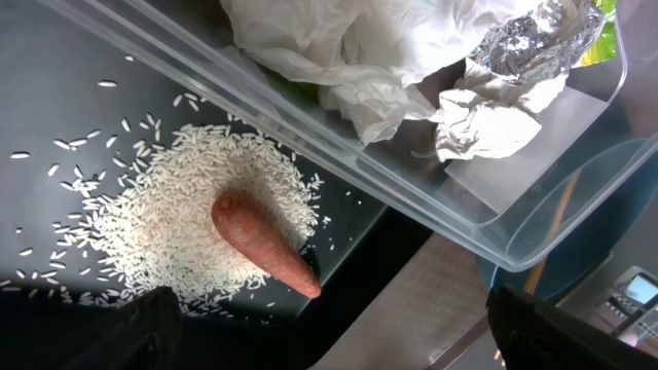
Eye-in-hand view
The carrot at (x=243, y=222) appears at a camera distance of 7.1 inches.
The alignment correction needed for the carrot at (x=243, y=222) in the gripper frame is 1.9 inches left and 1.0 inches down.
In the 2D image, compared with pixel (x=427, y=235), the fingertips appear lower.
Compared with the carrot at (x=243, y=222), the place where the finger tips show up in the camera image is lower.
